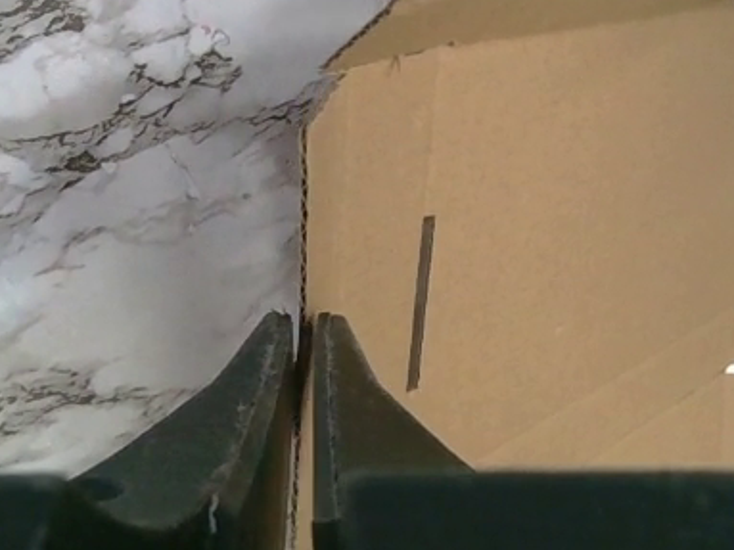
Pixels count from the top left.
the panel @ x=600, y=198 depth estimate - 10.1 in
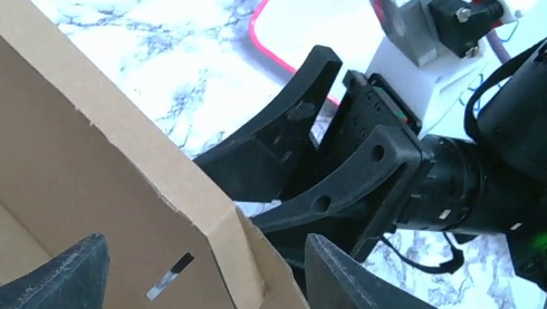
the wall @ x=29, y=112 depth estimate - 8.7 in
